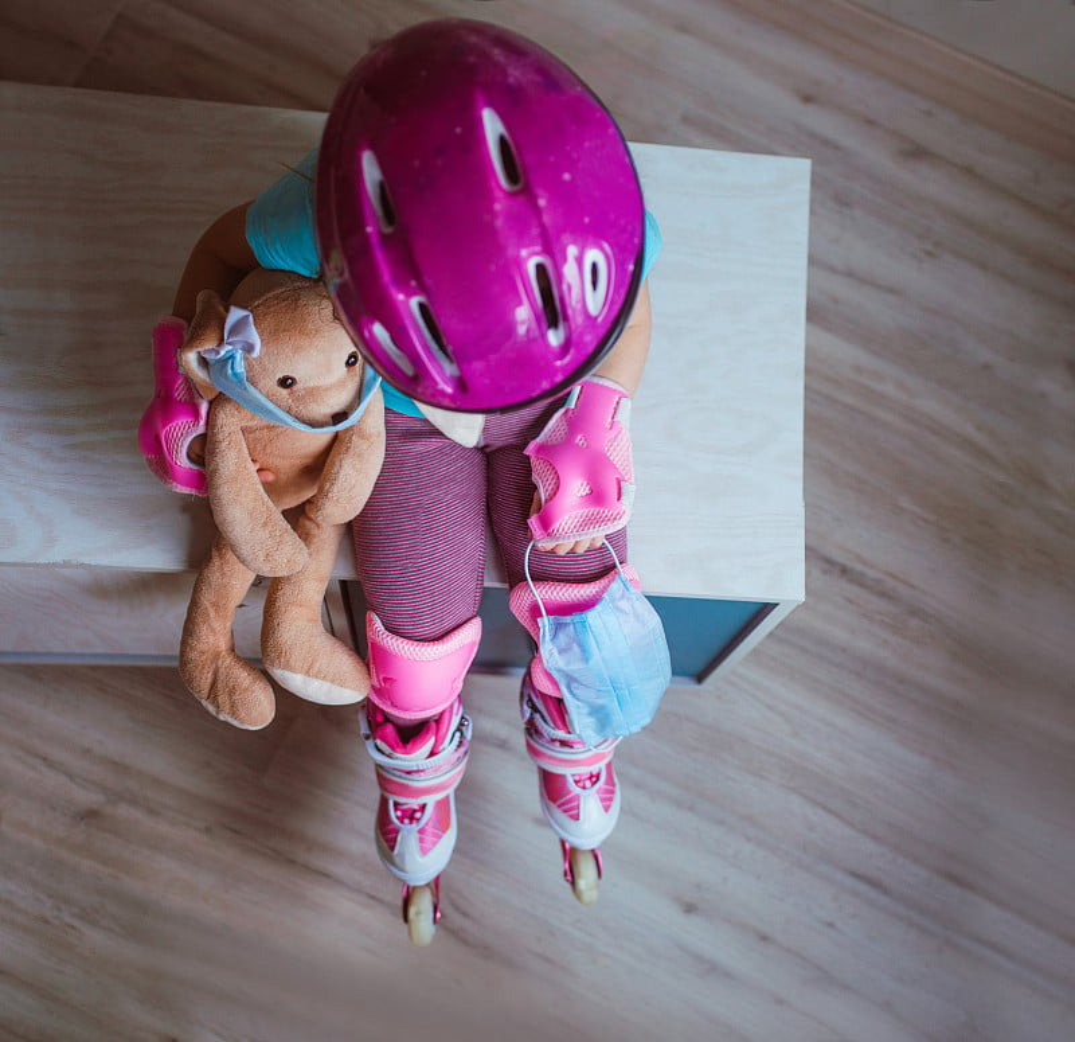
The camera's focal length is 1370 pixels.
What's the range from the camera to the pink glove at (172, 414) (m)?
The camera sees the pink glove at (172, 414) at a depth of 1.005 meters.
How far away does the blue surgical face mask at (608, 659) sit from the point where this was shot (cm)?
Looking through the camera, the blue surgical face mask at (608, 659) is about 109.6 centimeters away.
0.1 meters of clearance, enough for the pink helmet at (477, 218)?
no
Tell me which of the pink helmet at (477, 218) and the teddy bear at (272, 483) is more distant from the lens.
Out of the pink helmet at (477, 218) and the teddy bear at (272, 483), the one further from the camera is the teddy bear.
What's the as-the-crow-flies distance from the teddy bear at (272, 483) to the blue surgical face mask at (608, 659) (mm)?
In the real scene, the teddy bear at (272, 483) and the blue surgical face mask at (608, 659) are separated by 299 millimeters, point to point.
